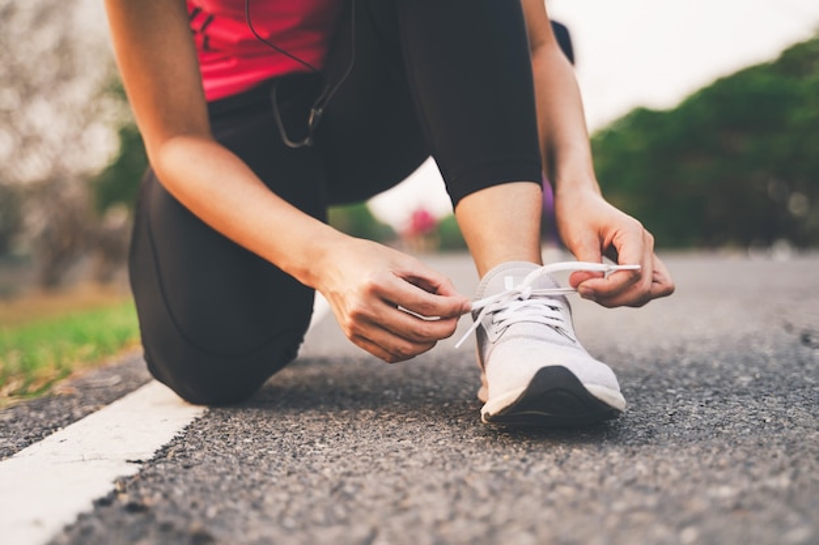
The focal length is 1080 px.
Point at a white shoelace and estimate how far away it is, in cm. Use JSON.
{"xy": [526, 293], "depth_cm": 78.9}
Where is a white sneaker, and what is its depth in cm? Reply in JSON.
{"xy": [538, 352], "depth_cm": 75.1}
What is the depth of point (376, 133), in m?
1.043
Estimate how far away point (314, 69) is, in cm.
100.0
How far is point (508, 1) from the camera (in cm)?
86.9
